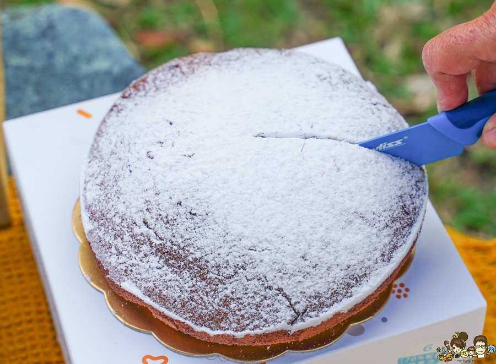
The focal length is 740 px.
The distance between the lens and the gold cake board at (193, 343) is 45cm.
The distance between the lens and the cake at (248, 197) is 43cm.
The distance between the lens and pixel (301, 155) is 44cm.
